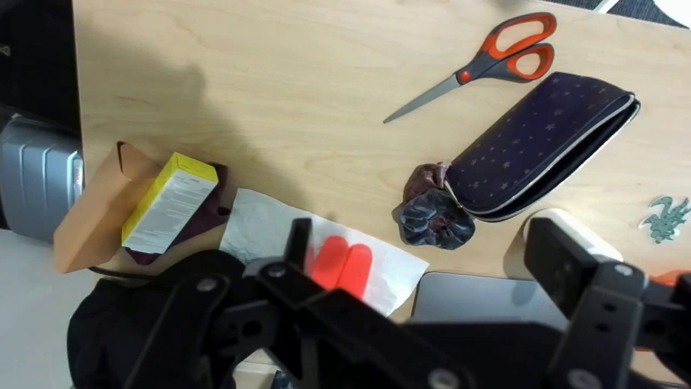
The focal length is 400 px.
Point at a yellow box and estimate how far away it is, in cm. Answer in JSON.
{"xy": [185, 182], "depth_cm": 44.9}
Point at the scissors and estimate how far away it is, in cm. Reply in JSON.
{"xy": [493, 64], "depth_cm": 44.6}
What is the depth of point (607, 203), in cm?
52.1
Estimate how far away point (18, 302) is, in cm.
113.1
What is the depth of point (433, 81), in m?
0.463
